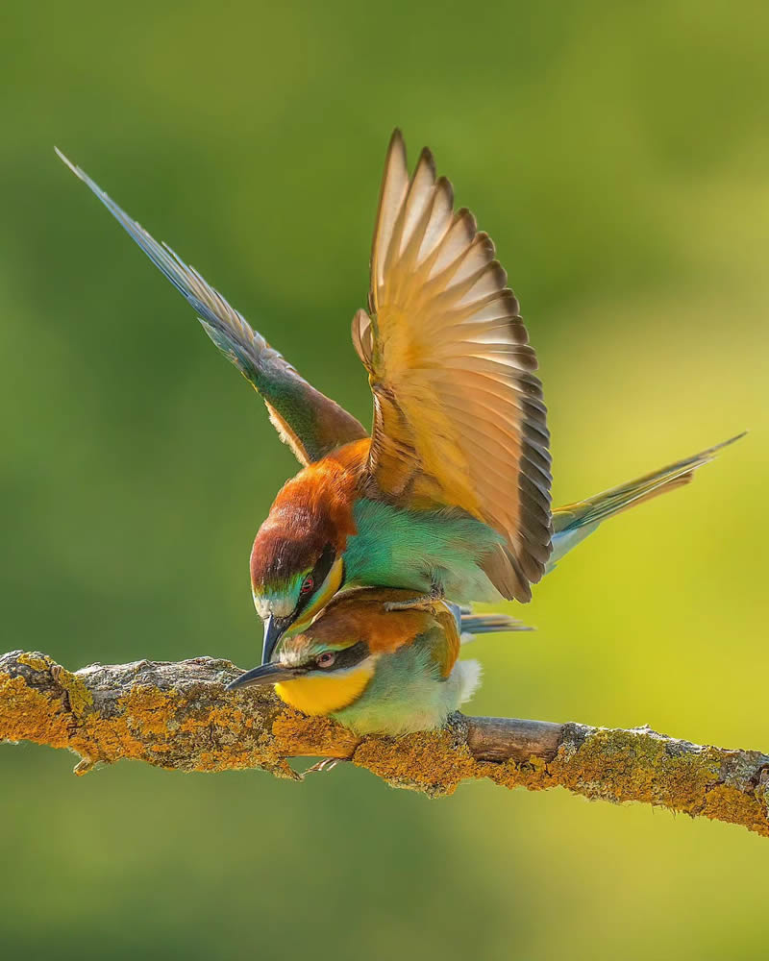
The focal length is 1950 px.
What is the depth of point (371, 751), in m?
0.934
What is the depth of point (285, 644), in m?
0.901
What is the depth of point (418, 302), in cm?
85.7
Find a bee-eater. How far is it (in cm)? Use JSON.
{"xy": [425, 423], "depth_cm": 90.1}
